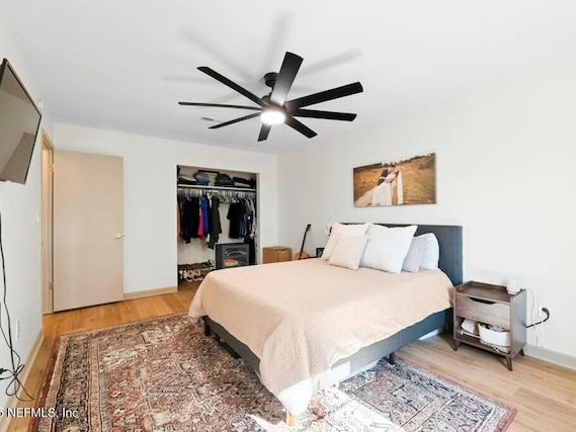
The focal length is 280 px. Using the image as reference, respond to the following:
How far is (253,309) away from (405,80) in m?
2.28

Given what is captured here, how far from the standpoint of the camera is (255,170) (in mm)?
5083

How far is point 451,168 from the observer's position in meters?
2.76

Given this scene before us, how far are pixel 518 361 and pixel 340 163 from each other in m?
2.85

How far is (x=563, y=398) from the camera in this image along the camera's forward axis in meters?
1.75

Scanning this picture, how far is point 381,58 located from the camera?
2099 mm

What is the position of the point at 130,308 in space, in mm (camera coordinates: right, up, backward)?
(-2004, -1169, -3528)

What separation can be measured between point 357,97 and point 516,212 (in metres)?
1.75

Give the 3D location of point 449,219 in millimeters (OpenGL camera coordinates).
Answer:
(1628, -31, -2795)

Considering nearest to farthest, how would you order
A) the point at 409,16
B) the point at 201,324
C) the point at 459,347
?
the point at 409,16, the point at 459,347, the point at 201,324

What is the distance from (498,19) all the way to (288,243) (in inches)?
158

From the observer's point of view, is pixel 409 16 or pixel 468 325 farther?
pixel 468 325

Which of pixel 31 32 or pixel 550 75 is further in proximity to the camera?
pixel 550 75

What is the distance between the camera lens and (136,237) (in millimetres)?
3946

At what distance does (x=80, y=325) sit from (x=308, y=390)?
2789mm

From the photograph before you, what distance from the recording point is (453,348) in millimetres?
2402

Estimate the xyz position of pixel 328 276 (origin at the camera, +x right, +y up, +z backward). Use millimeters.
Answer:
(357, -538, -2460)

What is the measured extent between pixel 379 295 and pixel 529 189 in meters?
1.57

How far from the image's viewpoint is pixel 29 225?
220 centimetres

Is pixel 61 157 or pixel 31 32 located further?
pixel 61 157

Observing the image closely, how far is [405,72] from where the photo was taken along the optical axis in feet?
7.56

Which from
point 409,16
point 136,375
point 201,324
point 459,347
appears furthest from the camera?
point 201,324

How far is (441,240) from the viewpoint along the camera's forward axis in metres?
2.78
